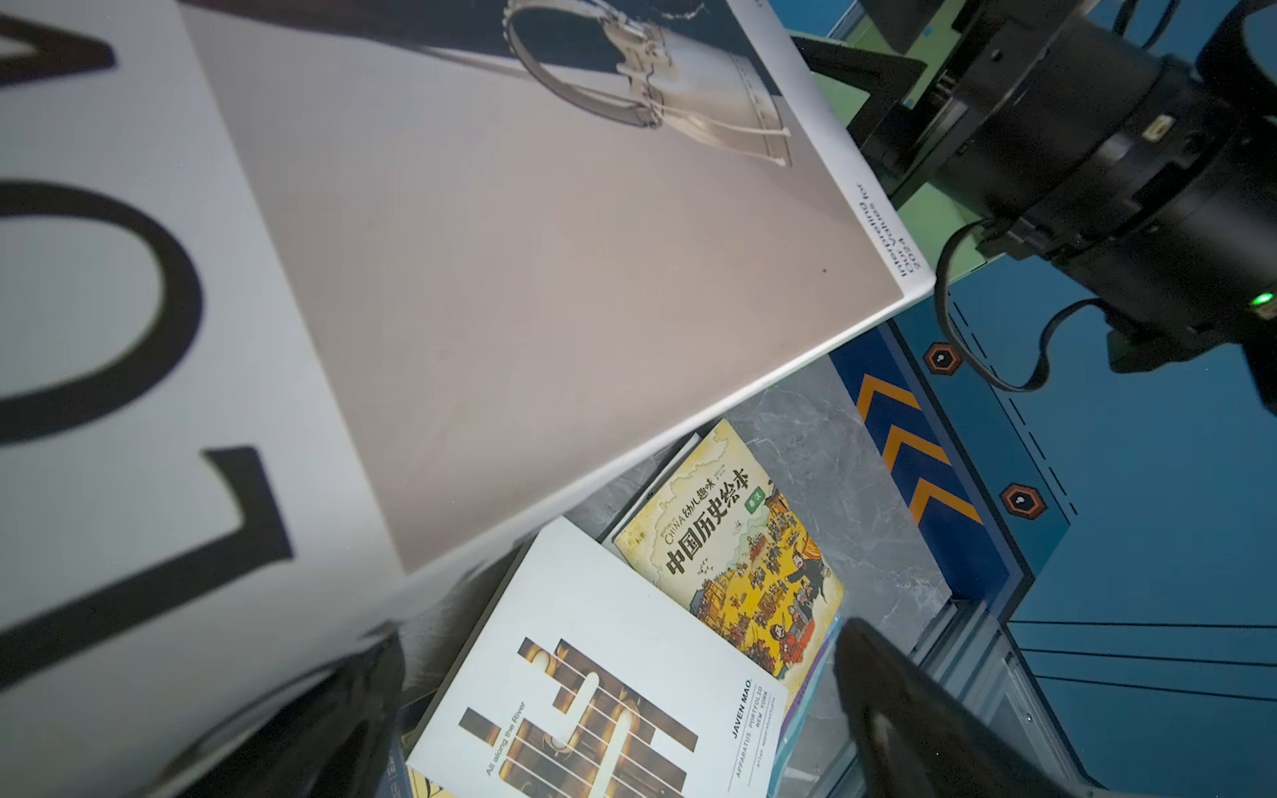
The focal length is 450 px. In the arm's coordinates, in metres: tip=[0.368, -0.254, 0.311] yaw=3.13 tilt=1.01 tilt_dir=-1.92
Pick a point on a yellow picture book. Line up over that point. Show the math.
Yellow picture book: at (715, 538)
Going straight down, the gripper lands at: (437, 632)
Gap right in the image: about 0.260 m
Gap up in the image: about 0.080 m
Image right, in the arm's axes = (cos(yaw), sin(yaw)) = (cos(3.13), sin(3.13)) = (-1.000, 0.012)
Image up, in the arm's axes = (-sin(yaw), cos(yaw)) = (-0.012, -1.000)
Move = gap right * image right + gap up * image up = 0.260 * (-1.000, 0.012) + 0.080 * (-0.012, -1.000) = (-0.261, -0.077) m
Target = tip + move = (0.368, -0.254) + (-0.261, -0.077) = (0.107, -0.331) m
Length of the move = sqrt((-0.261)^2 + (-0.077)^2) = 0.272 m
Lined up to begin with (within 0.02 m)? 0.272 >= 0.02, so no
